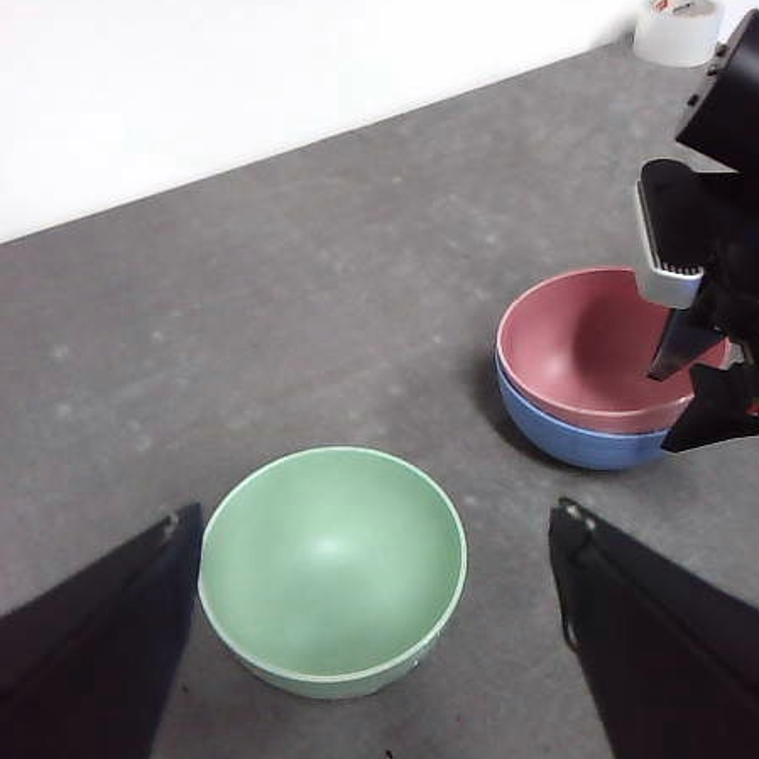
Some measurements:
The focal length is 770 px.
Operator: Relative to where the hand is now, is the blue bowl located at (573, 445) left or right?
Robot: Right
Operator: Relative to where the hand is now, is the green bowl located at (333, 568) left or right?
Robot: Left
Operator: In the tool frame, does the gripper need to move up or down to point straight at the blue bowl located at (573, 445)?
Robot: Down
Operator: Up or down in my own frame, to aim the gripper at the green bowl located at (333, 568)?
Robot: Down
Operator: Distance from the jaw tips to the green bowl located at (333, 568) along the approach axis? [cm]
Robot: 29.5 cm
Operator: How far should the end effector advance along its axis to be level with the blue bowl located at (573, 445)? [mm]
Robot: 355 mm
